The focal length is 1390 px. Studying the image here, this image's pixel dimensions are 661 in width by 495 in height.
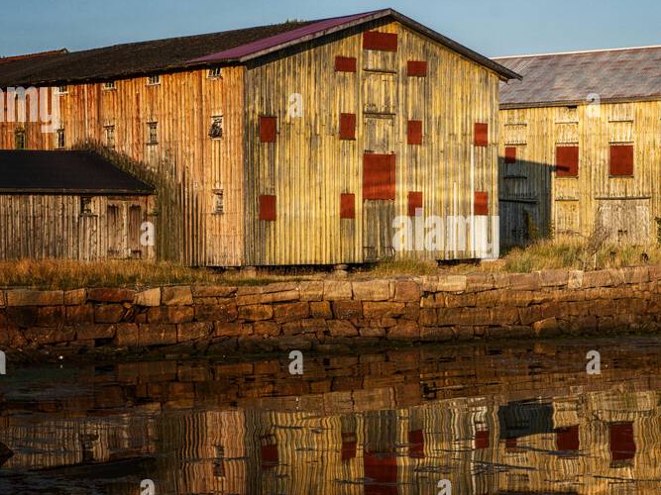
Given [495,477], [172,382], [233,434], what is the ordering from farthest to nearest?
[172,382]
[233,434]
[495,477]

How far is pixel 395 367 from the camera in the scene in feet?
80.5

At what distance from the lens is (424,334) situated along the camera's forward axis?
29073 mm

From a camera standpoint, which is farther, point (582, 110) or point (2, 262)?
point (582, 110)

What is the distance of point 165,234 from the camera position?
35.5 m

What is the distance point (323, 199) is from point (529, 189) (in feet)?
46.7

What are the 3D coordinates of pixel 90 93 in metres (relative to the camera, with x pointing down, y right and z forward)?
(-4.15, -6.45, 38.22)

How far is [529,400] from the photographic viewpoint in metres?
19.7

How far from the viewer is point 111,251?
115ft

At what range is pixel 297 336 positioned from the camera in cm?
2776

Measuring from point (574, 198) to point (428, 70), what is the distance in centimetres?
1120

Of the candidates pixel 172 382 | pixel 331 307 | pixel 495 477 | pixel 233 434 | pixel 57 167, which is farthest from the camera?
pixel 57 167

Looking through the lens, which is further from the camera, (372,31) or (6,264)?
(372,31)

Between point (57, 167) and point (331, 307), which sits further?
point (57, 167)

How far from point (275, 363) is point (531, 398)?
6558 millimetres

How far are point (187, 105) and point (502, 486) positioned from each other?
2346 cm

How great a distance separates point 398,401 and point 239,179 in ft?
48.1

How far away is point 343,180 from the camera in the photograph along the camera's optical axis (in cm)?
3530

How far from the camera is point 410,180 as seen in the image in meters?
36.4

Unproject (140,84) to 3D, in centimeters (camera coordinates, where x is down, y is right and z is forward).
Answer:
(-422, -490, 3655)

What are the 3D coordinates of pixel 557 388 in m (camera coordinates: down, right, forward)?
(2.19, 3.51, 21.24)

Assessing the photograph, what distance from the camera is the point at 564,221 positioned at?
153 feet

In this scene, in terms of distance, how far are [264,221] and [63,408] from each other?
15300 millimetres
